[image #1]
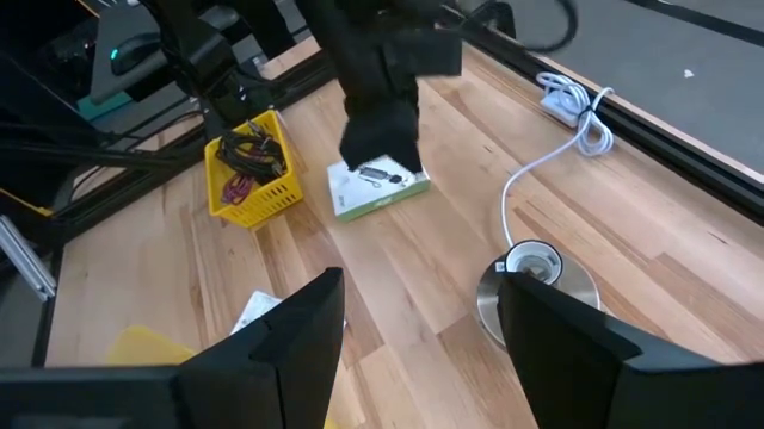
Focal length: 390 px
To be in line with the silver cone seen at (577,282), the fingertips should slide 14.5 centimeters to the right.
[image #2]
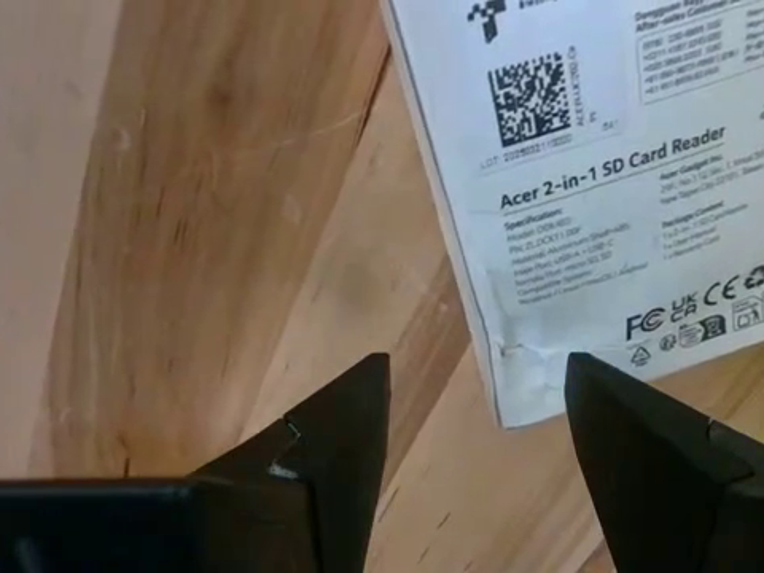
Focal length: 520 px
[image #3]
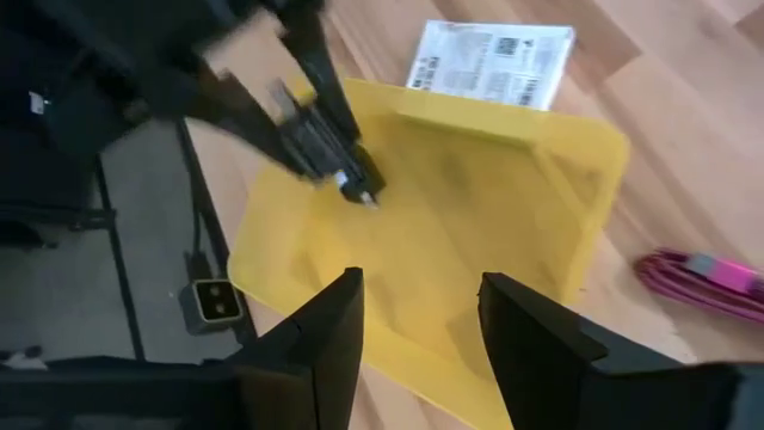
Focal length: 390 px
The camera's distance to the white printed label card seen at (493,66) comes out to 29.7 centimeters.
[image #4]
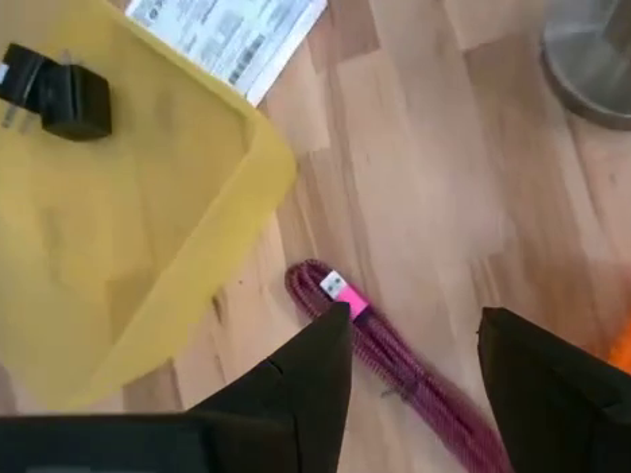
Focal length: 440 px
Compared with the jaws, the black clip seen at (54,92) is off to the left.
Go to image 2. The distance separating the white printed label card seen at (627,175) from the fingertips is 5.0 centimeters.
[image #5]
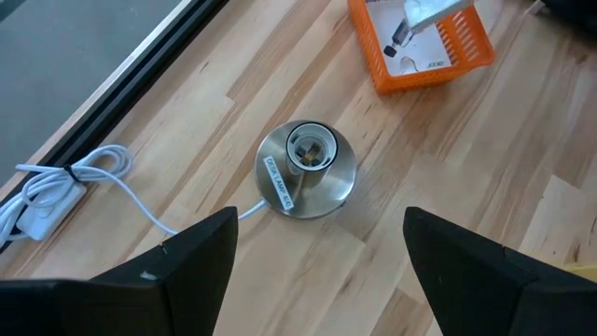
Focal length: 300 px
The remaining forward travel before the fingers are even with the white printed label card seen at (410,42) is 26.3 centimeters.
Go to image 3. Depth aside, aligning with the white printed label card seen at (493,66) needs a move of 6.9 centimeters to the right and 6.0 centimeters up.
